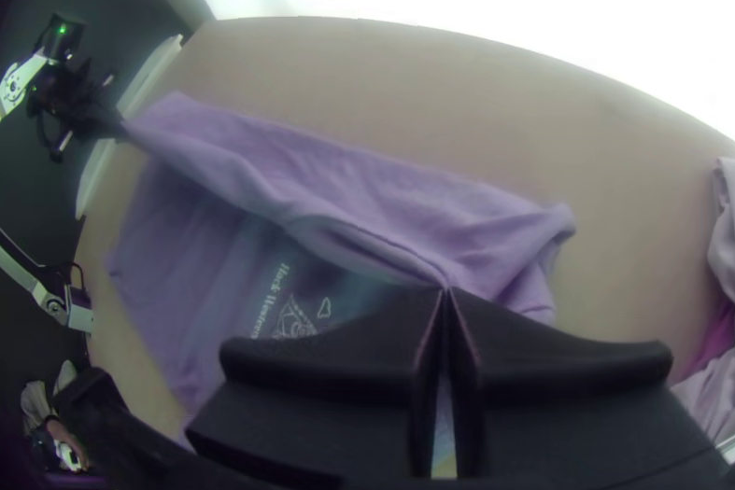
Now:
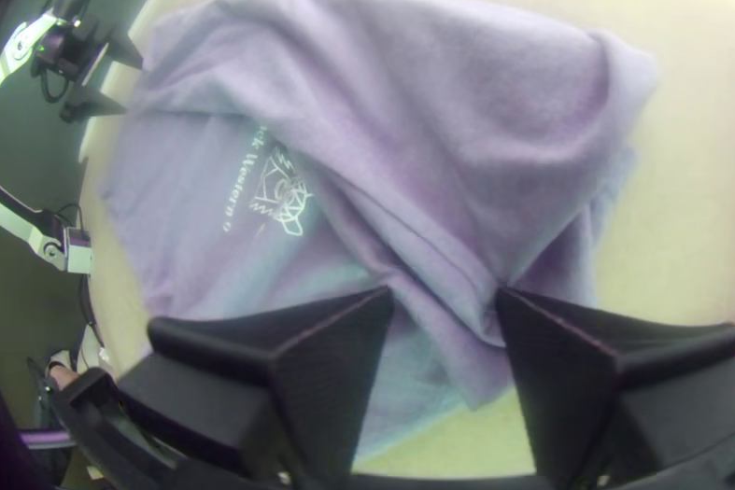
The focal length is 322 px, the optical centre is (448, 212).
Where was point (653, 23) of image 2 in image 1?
[573, 211]
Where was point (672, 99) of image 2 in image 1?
[576, 279]
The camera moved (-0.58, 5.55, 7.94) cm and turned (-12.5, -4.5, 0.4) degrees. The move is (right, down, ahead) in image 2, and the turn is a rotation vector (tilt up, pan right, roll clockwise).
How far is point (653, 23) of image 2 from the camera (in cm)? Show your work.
In image 1: (573, 211)
Lens distortion: too large to triangulate
Estimated depth: about 12.7 cm
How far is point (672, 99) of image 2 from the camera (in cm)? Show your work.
In image 1: (576, 279)
Lens distortion: too large to triangulate
Estimated depth: about 12.0 cm
